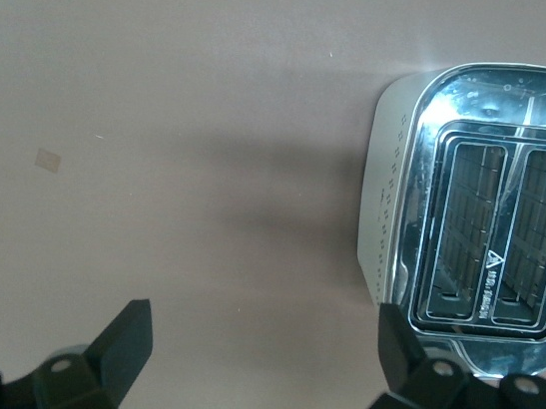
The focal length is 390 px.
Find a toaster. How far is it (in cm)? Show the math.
Position in the image: (487, 182)
Endpoints: (457, 356), (507, 64)
Apparent size = √((507 - 457)² + (356 - 64)²) = 296 px
Actual size ≈ 22.7 cm
Distance = focal length · actual size / apparent size = 390 · 22.7 / 296 = 29.9 cm
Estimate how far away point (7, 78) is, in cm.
44.9
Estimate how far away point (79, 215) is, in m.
0.479
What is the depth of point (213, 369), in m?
0.519
